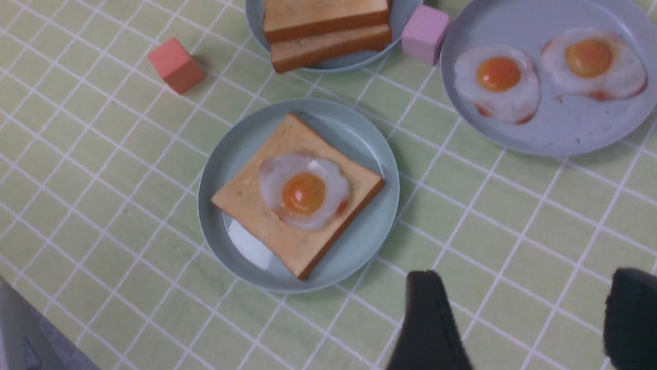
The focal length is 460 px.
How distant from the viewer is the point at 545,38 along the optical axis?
44.2 centimetres

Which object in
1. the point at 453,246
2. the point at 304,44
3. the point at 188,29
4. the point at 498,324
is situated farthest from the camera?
the point at 188,29

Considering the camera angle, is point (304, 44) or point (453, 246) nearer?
point (453, 246)

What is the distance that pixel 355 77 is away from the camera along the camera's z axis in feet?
1.534

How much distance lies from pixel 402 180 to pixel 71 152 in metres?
0.352

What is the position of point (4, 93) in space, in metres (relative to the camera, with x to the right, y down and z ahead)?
(-0.387, -0.116, 0.540)

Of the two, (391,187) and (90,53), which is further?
(90,53)

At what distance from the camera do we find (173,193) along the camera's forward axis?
46.2 cm

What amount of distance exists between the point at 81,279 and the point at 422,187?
0.336m

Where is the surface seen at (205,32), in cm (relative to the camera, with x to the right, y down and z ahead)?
(-14.8, -17.8, 51.7)

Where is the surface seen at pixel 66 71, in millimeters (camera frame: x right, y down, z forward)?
(-310, -140, 534)

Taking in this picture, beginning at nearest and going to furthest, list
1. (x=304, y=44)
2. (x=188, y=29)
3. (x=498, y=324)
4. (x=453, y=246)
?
(x=498, y=324) < (x=453, y=246) < (x=304, y=44) < (x=188, y=29)

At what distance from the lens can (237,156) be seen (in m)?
0.460

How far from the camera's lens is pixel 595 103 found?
415mm

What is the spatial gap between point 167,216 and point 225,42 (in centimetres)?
19.8

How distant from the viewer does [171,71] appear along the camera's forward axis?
466 mm

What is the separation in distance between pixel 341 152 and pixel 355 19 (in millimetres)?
124

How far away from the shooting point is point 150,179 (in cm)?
47.2

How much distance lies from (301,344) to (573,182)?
27.0 cm

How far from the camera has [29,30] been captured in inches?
22.17

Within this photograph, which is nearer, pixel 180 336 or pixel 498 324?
pixel 498 324

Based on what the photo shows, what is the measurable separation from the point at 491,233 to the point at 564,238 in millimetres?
58

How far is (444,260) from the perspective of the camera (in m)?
0.398
